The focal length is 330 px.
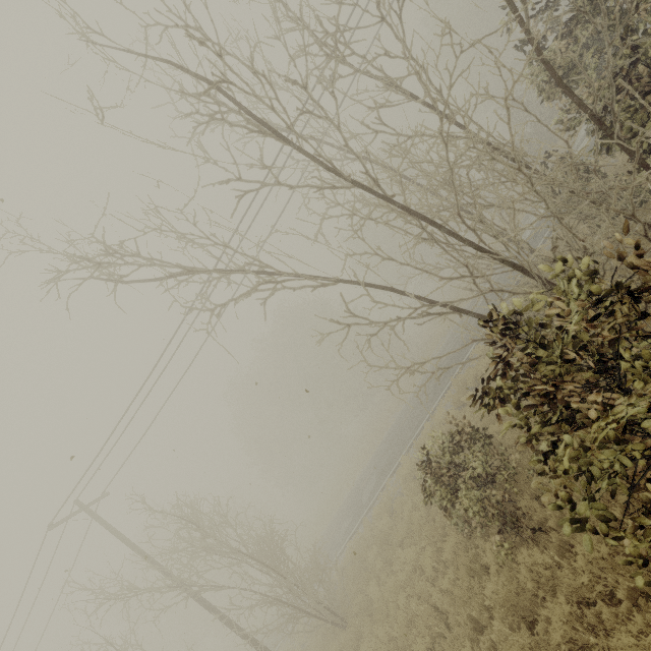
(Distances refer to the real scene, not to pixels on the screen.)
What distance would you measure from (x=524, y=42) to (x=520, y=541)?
10.9 metres

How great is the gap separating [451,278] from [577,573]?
535cm

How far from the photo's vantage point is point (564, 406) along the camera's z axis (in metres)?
3.95

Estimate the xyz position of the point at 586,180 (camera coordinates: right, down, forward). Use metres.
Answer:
(7.11, -3.95, 8.88)

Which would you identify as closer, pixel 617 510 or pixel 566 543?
pixel 617 510

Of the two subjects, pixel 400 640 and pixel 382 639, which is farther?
pixel 382 639

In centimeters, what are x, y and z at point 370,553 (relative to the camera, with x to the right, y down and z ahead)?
(181, 915, 1305)

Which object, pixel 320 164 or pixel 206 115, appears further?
pixel 206 115

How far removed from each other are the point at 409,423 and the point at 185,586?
13.3m

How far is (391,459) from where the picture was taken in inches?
754

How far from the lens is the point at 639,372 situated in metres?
3.39

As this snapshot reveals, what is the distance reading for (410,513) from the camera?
11.9 m

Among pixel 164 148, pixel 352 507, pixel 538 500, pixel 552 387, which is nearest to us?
pixel 552 387

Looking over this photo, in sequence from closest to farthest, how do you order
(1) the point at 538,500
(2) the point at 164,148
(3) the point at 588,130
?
(2) the point at 164,148 < (1) the point at 538,500 < (3) the point at 588,130

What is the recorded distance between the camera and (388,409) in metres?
29.1

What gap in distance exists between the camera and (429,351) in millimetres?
26766

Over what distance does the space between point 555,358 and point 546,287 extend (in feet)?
5.65

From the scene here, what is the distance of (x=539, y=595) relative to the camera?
5.49 m

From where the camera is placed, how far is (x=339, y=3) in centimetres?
555
